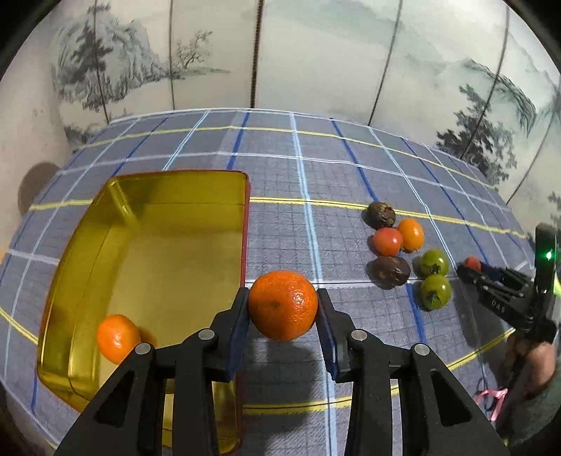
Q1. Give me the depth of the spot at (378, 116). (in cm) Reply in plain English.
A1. Roughly 74.0 centimetres from the viewpoint.

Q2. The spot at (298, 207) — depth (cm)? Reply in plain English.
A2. Roughly 25.5 centimetres from the viewpoint.

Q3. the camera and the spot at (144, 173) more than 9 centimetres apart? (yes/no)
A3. Yes.

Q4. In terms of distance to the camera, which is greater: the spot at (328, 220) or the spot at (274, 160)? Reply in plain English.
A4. The spot at (274, 160).

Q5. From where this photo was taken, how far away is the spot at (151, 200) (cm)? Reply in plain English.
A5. The depth is 22.7 centimetres.

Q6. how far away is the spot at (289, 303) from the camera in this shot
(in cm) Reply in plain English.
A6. 9.7 centimetres from the camera.

